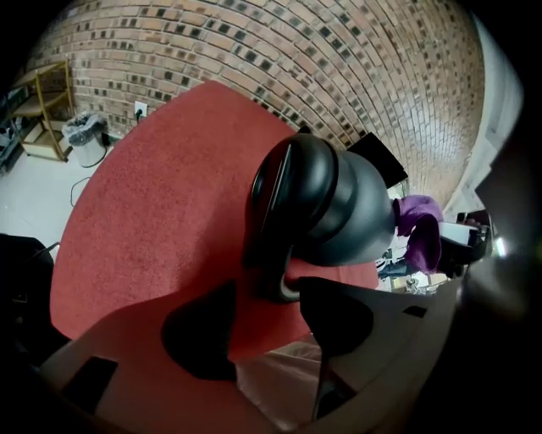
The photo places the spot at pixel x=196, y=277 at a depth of 9.6 centimetres.
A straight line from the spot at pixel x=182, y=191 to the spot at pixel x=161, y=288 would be 9.3 centimetres long.
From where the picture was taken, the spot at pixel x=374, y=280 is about 36.7 centimetres away.
